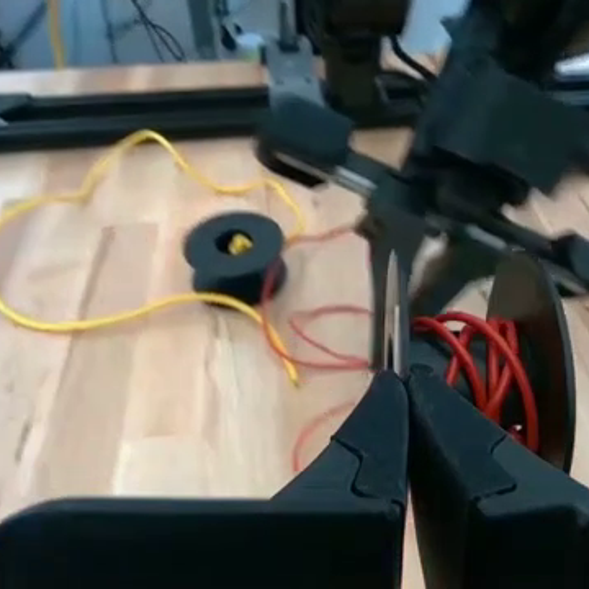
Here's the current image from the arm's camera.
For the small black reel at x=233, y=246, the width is 62 millimeters.
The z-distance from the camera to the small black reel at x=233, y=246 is 369 millimeters.
